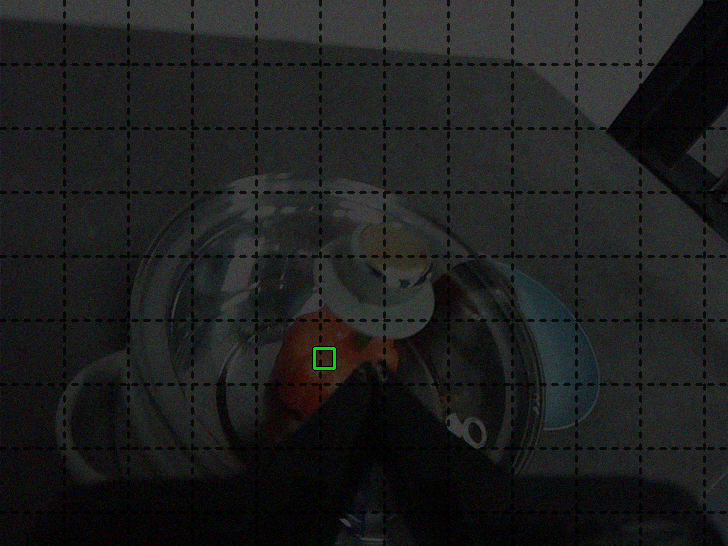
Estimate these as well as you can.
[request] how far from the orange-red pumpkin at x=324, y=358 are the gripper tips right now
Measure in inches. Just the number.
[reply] 7.3
